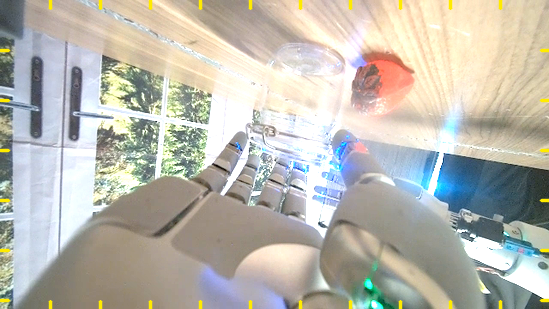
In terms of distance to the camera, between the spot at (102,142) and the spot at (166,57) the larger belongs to the spot at (102,142).
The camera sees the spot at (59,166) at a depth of 36.7 centimeters.
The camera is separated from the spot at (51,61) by 33.6 centimeters.
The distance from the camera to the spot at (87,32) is 26.4 centimeters.
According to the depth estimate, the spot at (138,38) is 24.1 centimeters from the camera.
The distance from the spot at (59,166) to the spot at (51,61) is 17.6 centimeters.
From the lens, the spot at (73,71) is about 35.5 centimeters away.
